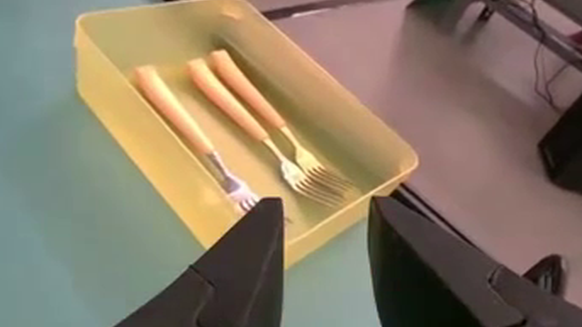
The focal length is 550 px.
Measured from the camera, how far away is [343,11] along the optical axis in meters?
2.77

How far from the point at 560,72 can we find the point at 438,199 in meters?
1.58

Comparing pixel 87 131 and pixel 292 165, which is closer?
pixel 87 131

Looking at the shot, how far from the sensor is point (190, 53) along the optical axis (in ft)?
1.78

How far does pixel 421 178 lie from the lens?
205.8 centimetres

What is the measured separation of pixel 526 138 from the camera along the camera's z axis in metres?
2.57

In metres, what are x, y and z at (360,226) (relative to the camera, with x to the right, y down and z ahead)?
(0.059, 0.053, 0.479)

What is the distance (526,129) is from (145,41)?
2466 mm

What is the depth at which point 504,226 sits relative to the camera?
2.06m

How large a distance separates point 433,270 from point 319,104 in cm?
44.7

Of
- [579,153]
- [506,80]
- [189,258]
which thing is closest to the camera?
[189,258]

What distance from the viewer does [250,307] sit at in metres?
0.07

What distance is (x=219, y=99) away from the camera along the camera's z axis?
20.32 inches

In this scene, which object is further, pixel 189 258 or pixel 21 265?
pixel 189 258

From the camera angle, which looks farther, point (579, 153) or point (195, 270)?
point (579, 153)

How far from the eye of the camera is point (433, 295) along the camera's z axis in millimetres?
76

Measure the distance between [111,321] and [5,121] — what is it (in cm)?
18.2

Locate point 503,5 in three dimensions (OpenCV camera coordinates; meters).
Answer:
(1.167, -0.871, 3.001)

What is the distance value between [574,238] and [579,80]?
1230 mm

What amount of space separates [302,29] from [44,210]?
220.6 cm

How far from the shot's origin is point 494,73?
114.70 inches

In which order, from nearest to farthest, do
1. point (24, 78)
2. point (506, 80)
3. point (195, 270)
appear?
1. point (195, 270)
2. point (24, 78)
3. point (506, 80)

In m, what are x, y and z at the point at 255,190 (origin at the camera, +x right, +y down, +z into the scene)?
(-0.030, 0.022, 0.462)
